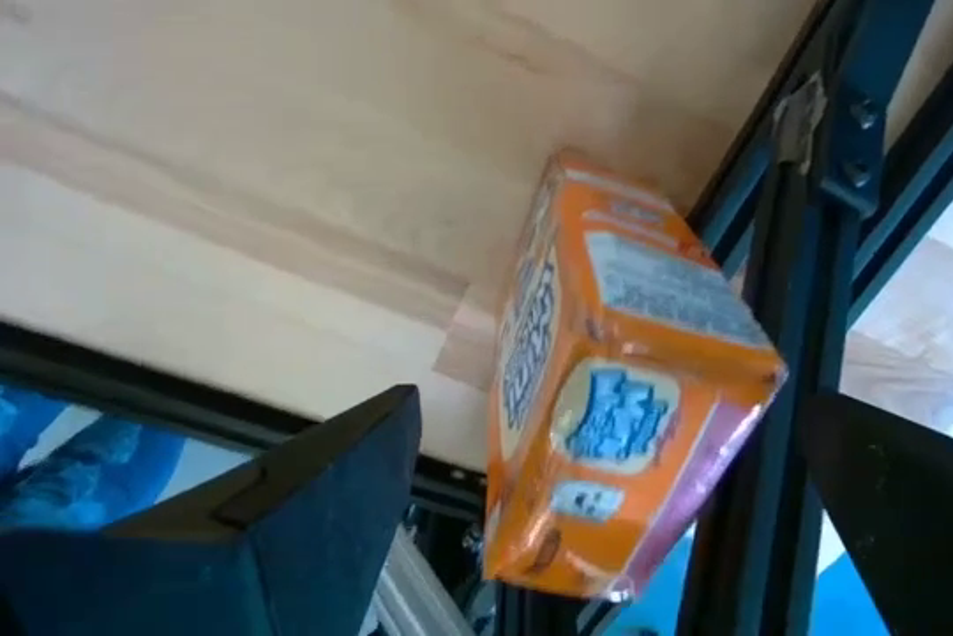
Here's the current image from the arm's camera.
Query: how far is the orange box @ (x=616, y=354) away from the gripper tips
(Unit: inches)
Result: 0.6
